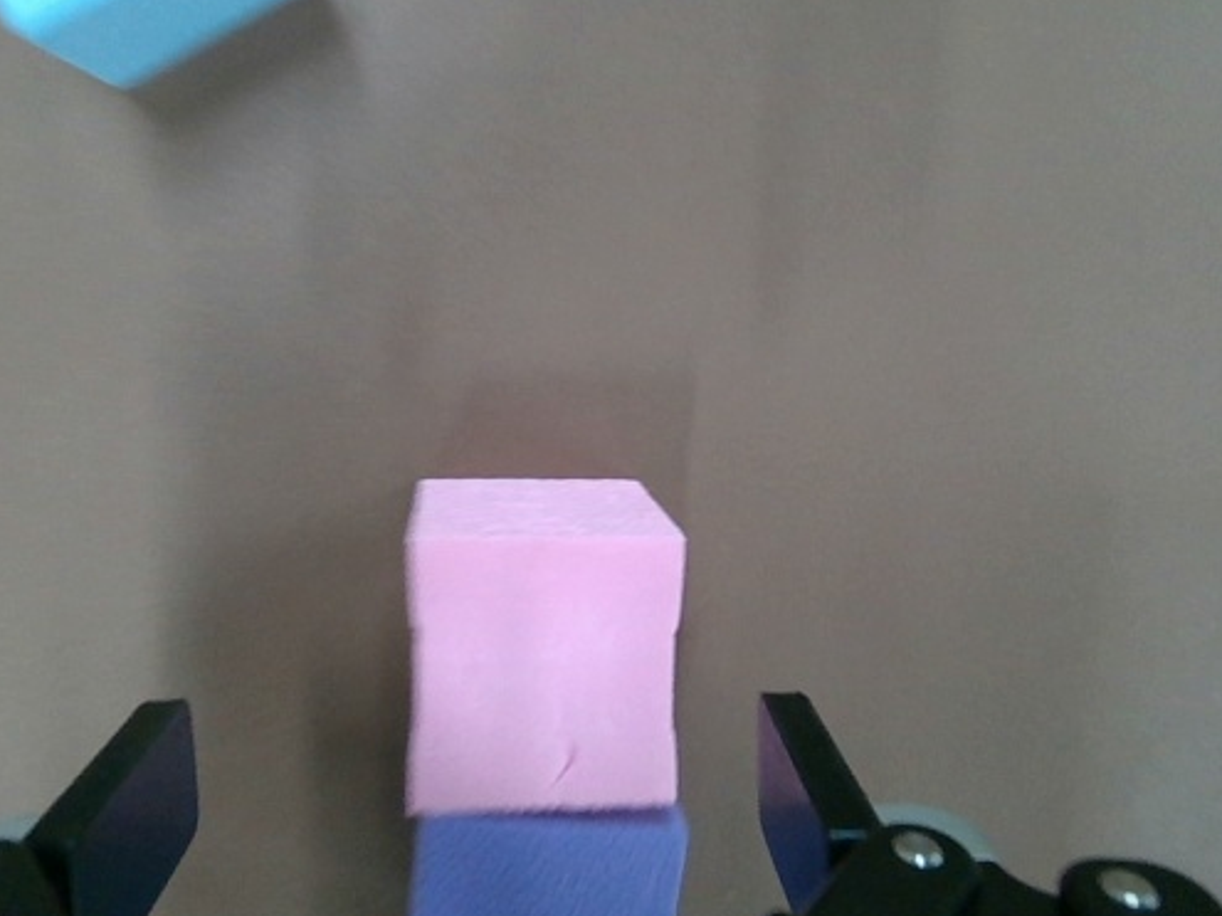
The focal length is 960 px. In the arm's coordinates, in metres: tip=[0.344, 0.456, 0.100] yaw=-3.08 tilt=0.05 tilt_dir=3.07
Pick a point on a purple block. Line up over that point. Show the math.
Purple block: at (549, 897)
Spot straight below the gripper: (476, 619)
Error right in the picture ~ 0.015 m
Error up in the picture ~ -0.064 m
Picture right, in the arm's axes = (cos(yaw), sin(yaw)) = (cos(-3.08), sin(-3.08)) = (-0.998, -0.062)
Picture up, in the arm's axes = (-sin(yaw), cos(yaw)) = (0.062, -0.998)
Move = error right * picture right + error up * picture up = 0.015 * (-0.998, -0.062) + (-0.064) * (0.062, -0.998) = (-0.019, 0.063) m
New position = tip + move = (0.344, 0.456) + (-0.019, 0.063) = (0.325, 0.519) m
Distance to move = sqrt((-0.019)**2 + 0.063**2) = 0.066 m
Lined up already (within 0.02 m)? 0.066 >= 0.02, so no
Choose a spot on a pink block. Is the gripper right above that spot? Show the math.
Pink block: at (549, 633)
Spot straight below the gripper: (476, 619)
Error right in the picture ~ 0.016 m
Error up in the picture ~ -0.004 m
Picture right, in the arm's axes = (cos(yaw), sin(yaw)) = (cos(-3.08), sin(-3.08)) = (-0.998, -0.062)
Picture up, in the arm's axes = (-sin(yaw), cos(yaw)) = (0.062, -0.998)
Move = error right * picture right + error up * picture up = 0.016 * (-0.998, -0.062) + (-0.004) * (0.062, -0.998) = (-0.016, 0.003) m
New position = tip + move = (0.344, 0.456) + (-0.016, 0.003) = (0.328, 0.459) m
Distance to move = sqrt((-0.016)**2 + 0.003**2) = 0.016 m
Lined up (within 0.02 m)? 0.016 < 0.02, so yes
